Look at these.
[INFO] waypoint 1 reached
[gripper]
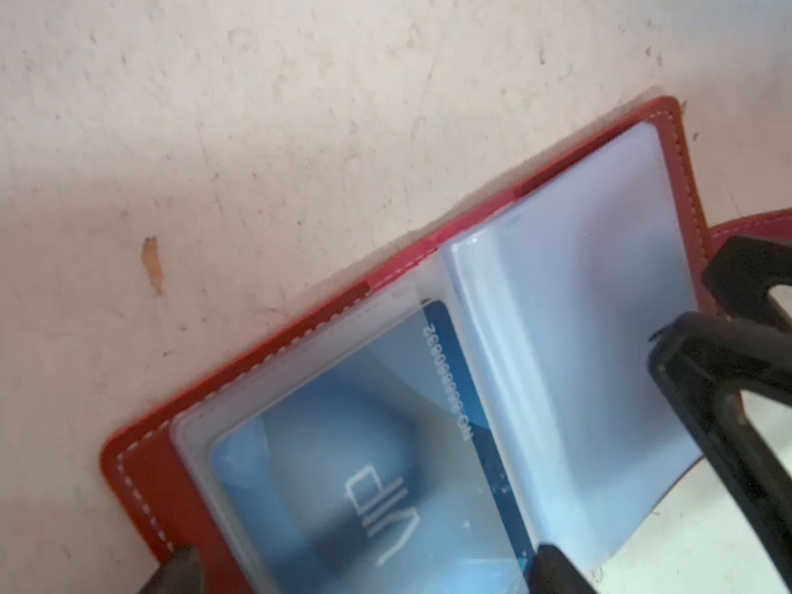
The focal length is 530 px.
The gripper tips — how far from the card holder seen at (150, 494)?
About 42 millimeters
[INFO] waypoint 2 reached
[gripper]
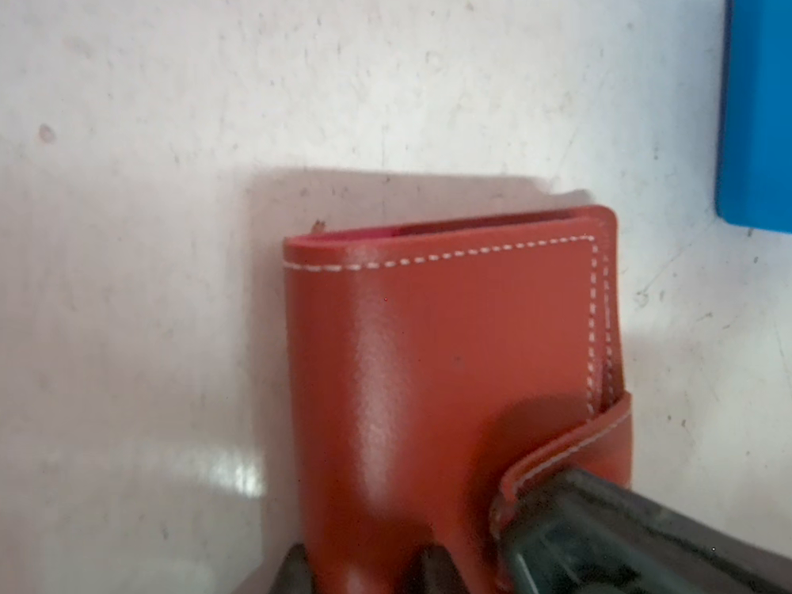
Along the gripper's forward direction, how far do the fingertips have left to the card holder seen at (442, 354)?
About 12 millimeters
